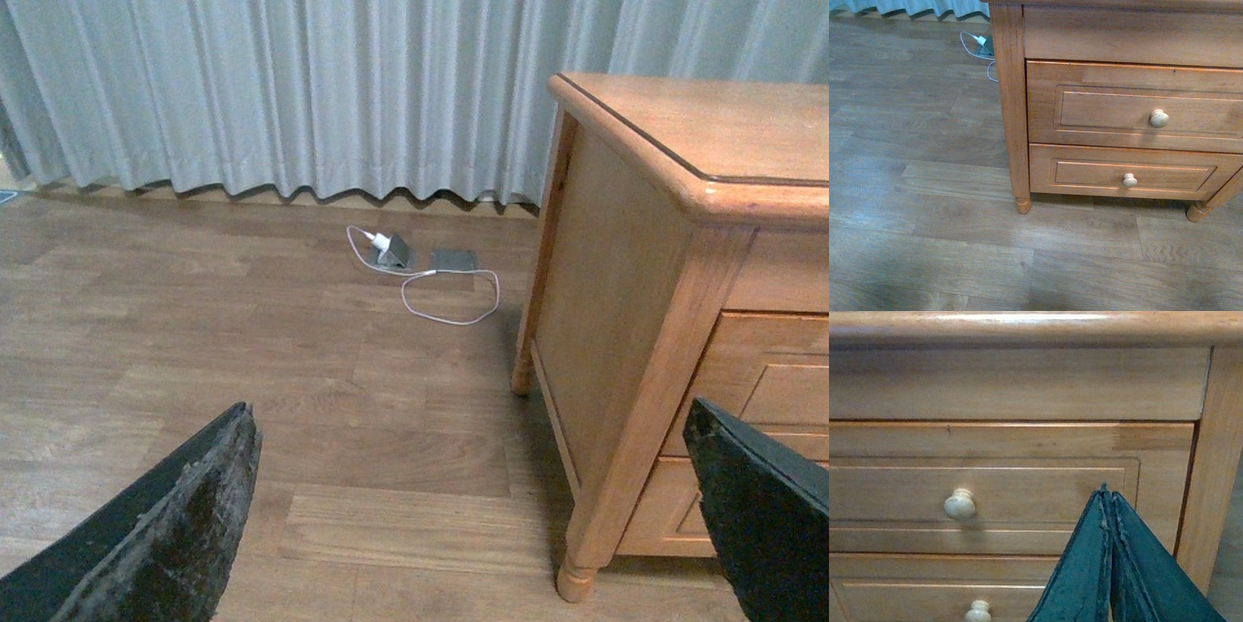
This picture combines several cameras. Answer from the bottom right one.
[request] From the tips of the fingers, how far is it to the drawer at (966, 485)?
[reply] 28.9 centimetres
